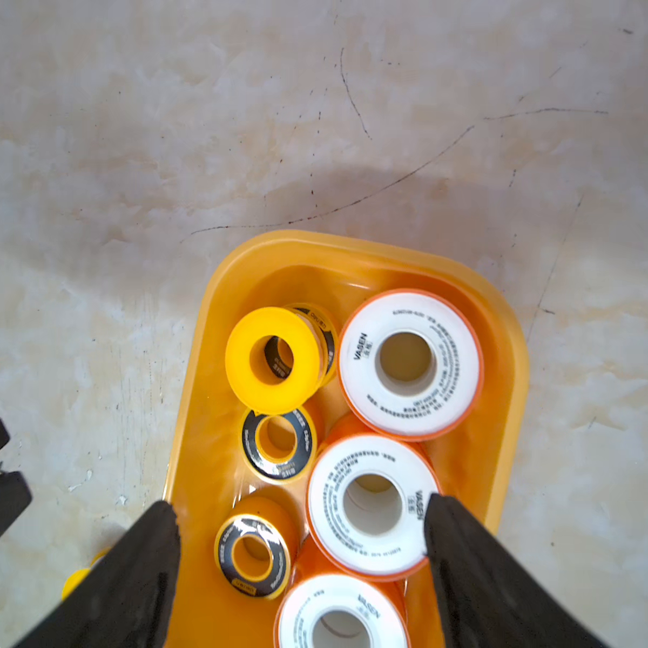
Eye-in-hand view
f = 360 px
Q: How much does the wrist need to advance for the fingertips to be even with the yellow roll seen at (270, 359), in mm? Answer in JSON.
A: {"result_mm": 129}
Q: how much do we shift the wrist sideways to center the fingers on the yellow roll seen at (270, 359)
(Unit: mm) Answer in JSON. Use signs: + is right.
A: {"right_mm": -22}
